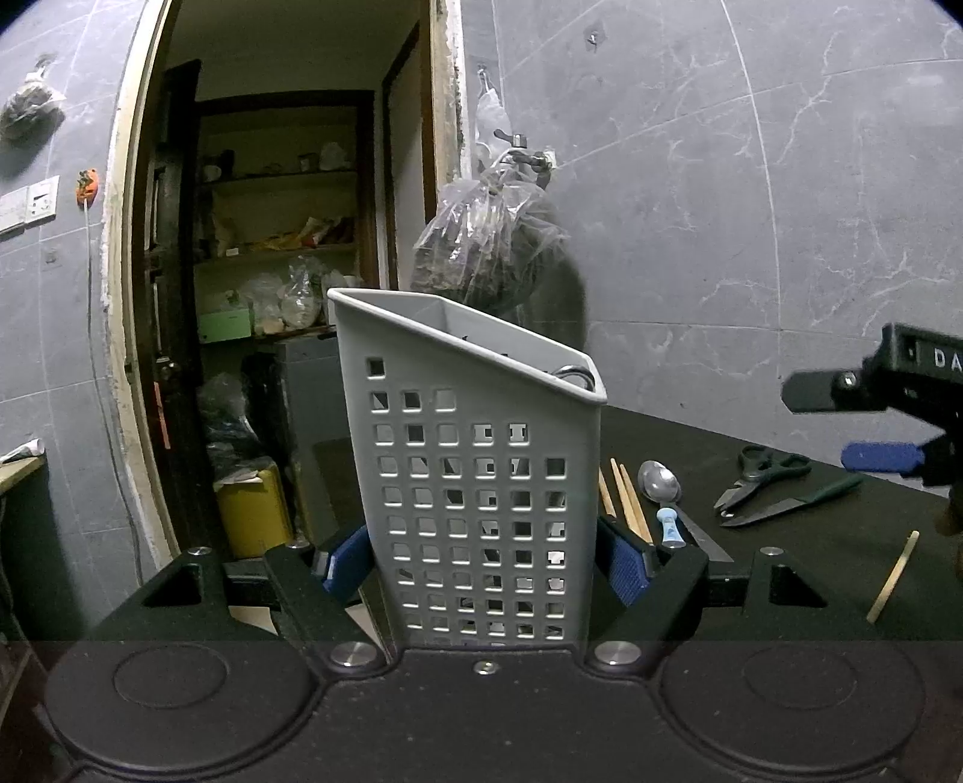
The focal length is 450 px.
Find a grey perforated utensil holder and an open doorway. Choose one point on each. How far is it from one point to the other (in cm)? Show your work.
Grey perforated utensil holder: pixel (476, 481), depth ~ 12.1 cm
Open doorway: pixel (276, 242), depth ~ 182.1 cm
Difference across the image ~ 128.5 cm
Depth difference = 182.1 - 12.1 = 170.0 cm
Straight-line distance = sqrt(difference across the image**2 + depth difference**2) = sqrt(128.5**2 + 170.0**2) = 213.1 cm
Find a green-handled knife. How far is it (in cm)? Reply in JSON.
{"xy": [795, 503], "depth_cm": 32.6}
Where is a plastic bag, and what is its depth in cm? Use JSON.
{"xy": [486, 242], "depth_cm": 64.1}
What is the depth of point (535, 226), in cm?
65.1
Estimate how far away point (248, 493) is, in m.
1.562
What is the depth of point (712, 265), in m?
0.527
